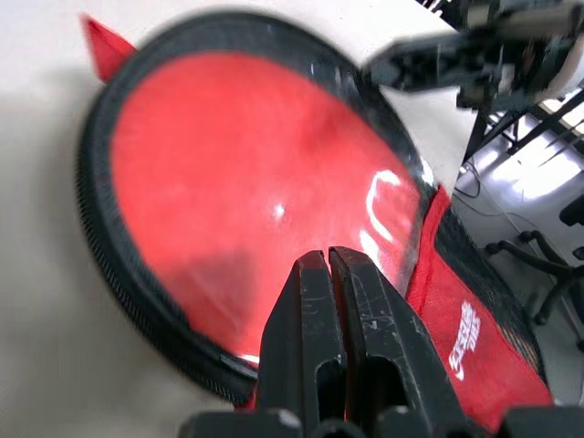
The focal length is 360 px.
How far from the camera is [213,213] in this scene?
144 millimetres

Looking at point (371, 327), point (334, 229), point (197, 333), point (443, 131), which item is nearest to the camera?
point (371, 327)

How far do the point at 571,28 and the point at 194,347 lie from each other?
0.239 m

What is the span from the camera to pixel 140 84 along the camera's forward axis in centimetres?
14.0

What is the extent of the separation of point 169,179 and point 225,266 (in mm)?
40

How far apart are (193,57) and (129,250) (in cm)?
9.9

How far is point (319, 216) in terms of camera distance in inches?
6.96

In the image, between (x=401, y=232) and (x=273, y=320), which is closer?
(x=273, y=320)

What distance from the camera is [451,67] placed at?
230 mm

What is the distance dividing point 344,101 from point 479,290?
141mm

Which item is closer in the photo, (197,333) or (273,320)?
(273,320)

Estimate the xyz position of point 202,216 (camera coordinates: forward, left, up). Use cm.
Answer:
(14.0, 3.4, 0.2)

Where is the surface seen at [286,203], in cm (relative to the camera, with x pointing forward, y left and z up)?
(16.8, 0.2, 0.8)

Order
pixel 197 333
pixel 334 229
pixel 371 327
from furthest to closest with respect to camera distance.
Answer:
pixel 334 229 → pixel 197 333 → pixel 371 327

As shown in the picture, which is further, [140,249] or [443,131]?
[443,131]

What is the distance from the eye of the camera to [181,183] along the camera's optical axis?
0.140 metres

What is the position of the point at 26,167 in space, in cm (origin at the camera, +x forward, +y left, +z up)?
(14.8, 11.0, 2.2)

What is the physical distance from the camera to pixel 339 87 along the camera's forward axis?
235 mm

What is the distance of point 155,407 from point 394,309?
0.106 metres

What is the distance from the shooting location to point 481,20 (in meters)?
0.213

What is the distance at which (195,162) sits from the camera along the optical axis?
5.85 inches

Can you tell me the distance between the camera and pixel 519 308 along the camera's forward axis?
0.668 feet

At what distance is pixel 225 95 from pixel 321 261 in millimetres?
117
